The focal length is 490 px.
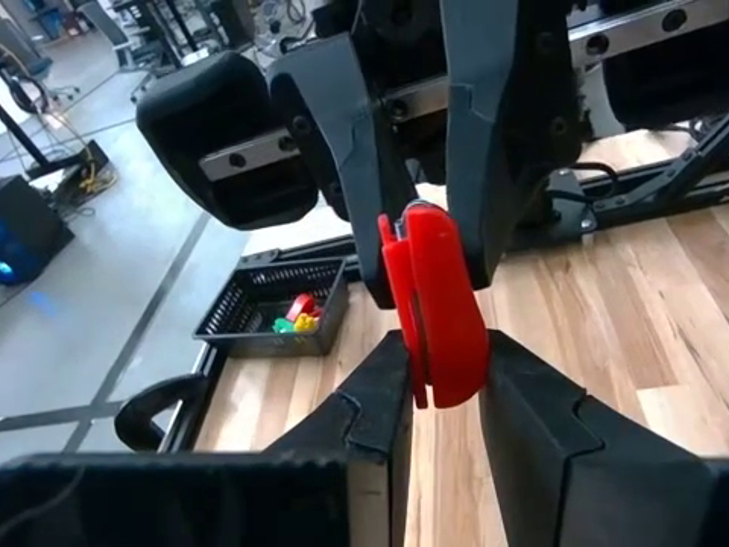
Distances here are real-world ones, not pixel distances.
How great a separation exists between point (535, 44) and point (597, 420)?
105 mm

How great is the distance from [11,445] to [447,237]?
100.88 inches

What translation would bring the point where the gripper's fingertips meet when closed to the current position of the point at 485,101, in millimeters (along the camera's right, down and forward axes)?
(13, -65, 18)

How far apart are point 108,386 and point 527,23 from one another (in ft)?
7.865

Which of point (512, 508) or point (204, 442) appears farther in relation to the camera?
point (204, 442)

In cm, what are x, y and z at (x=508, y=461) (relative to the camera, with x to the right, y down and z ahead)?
(2.4, 3.1, 7.9)

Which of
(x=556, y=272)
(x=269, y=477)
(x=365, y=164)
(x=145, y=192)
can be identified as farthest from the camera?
(x=145, y=192)

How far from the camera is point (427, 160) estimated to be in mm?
174

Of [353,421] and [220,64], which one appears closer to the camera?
[353,421]

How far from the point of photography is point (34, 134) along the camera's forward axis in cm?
448.9

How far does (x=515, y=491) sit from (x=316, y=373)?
0.458 m

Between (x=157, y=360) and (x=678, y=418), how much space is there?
2.172m

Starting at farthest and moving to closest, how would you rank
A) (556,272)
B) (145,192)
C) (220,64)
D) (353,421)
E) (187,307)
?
(145,192) > (187,307) > (556,272) > (220,64) > (353,421)

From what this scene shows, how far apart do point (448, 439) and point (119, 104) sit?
5.691m

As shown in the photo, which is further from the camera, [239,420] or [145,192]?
[145,192]

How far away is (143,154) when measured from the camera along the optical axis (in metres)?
4.468

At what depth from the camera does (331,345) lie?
1.772 ft

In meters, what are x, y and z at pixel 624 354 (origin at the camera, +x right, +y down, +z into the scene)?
(0.223, 0.070, 0.402)

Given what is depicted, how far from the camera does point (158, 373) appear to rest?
6.943 feet

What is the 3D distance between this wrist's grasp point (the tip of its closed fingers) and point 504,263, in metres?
0.454

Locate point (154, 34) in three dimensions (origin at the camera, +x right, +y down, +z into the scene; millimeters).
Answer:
(-2102, -2405, 5113)

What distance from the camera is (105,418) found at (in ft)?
6.610

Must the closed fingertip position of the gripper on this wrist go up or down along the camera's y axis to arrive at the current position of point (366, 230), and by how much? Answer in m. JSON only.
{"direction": "up", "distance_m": 0.031}

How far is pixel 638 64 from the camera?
15.0 centimetres

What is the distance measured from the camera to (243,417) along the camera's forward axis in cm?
51.4

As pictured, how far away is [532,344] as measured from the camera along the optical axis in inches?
17.61

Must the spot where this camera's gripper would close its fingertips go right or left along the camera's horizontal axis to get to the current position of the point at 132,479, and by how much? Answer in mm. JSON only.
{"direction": "left", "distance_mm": 35}
